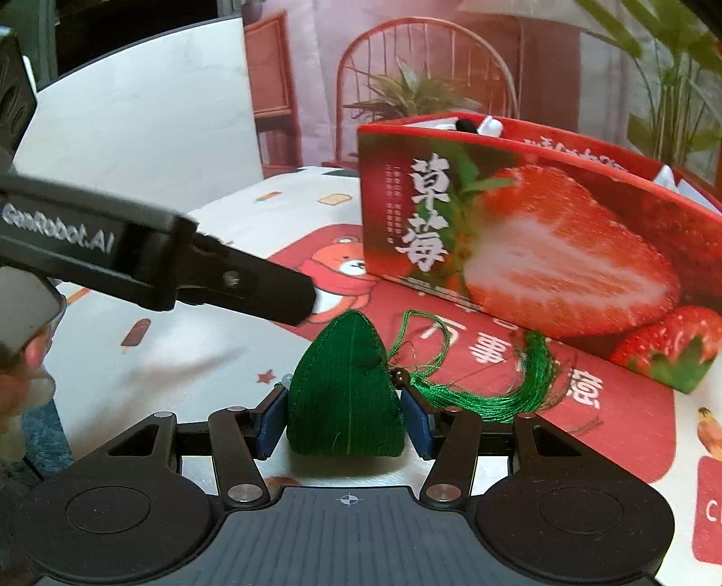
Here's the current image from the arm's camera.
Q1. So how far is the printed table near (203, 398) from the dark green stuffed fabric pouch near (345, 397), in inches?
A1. Just about 5.0 in.

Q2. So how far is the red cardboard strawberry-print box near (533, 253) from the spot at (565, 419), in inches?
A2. Just about 4.3 in.

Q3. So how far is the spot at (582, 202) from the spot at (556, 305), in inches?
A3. Just about 3.0 in.

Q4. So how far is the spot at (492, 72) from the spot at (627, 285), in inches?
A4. Just about 20.5 in.

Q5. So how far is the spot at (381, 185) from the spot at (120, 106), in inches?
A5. Just about 41.1 in.

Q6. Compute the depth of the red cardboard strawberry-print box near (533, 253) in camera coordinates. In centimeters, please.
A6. It's about 19.4 cm away.

